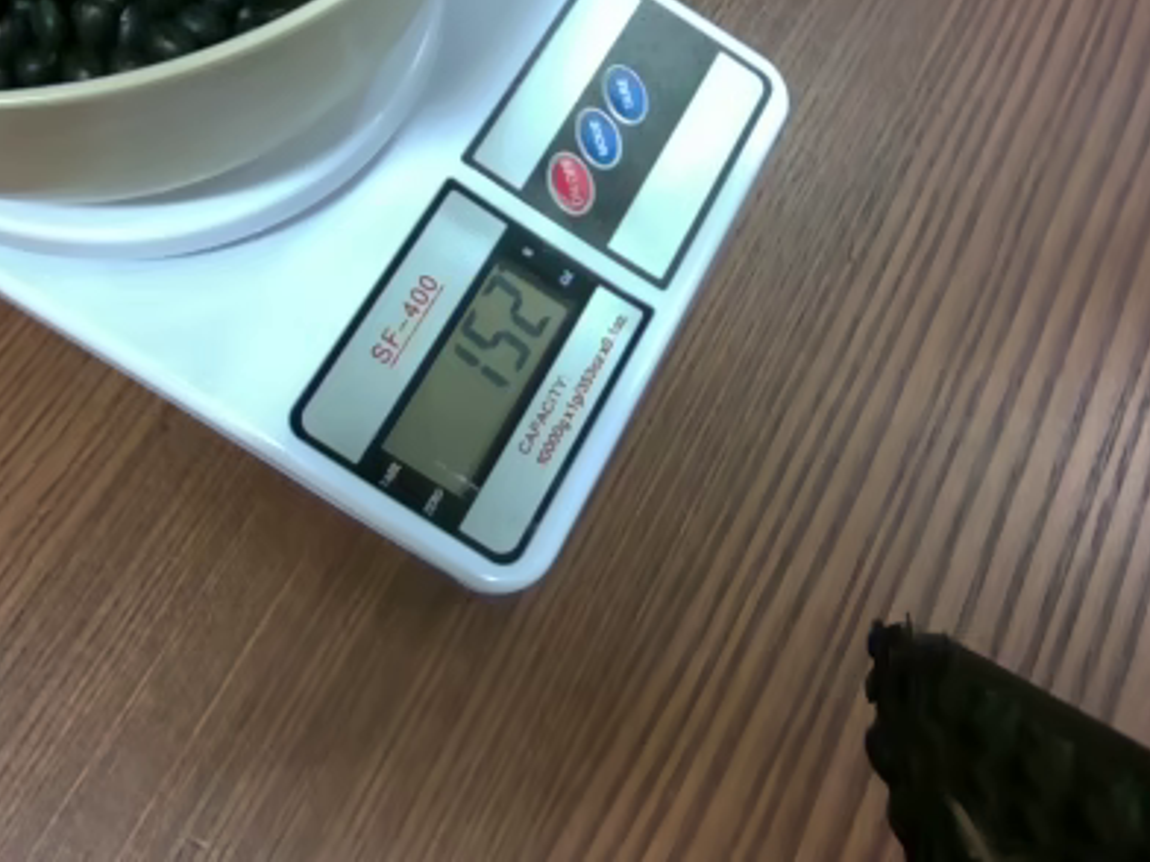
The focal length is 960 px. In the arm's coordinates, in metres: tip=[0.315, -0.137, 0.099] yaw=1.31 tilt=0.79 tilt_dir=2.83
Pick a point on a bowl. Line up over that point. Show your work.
Bowl: pixel (244, 74)
Going straight down, the gripper lands at: (415, 672)
Error right in the picture ≈ -0.029 m
Error up in the picture ≈ 0.080 m
Picture right, in the arm's axes = (cos(yaw), sin(yaw)) = (cos(1.31), sin(1.31)) = (0.258, 0.966)
Picture up, in the arm's axes = (-sin(yaw), cos(yaw)) = (-0.966, 0.258)
Move = error right * picture right + error up * picture up = -0.029 * (0.258, 0.966) + 0.080 * (-0.966, 0.258) = (-0.085, -0.007) m
Target = tip + move = (0.315, -0.137) + (-0.085, -0.007) = (0.230, -0.144) m
Length of the move = sqrt((-0.085)^2 + (-0.007)^2) = 0.085 m
Already lined up (within 0.02 m)? 0.085 >= 0.02, so no
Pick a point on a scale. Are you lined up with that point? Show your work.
Scale: pixel (658, 224)
Going straight down, the gripper lands at: (415, 672)
Error right in the picture ≈ 0.055 m
Error up in the picture ≈ 0.101 m
Picture right, in the arm's axes = (cos(yaw), sin(yaw)) = (cos(1.31), sin(1.31)) = (0.258, 0.966)
Picture up, in the arm's axes = (-sin(yaw), cos(yaw)) = (-0.966, 0.258)
Move = error right * picture right + error up * picture up = 0.055 * (0.258, 0.966) + 0.101 * (-0.966, 0.258) = (-0.083, 0.079) m
Target = tip + move = (0.315, -0.137) + (-0.083, 0.079) = (0.232, -0.058) m
Length of the move = sqrt((-0.083)^2 + 0.079^2) = 0.115 m
Lined up (within 0.02 m)? 0.115 >= 0.02, so no
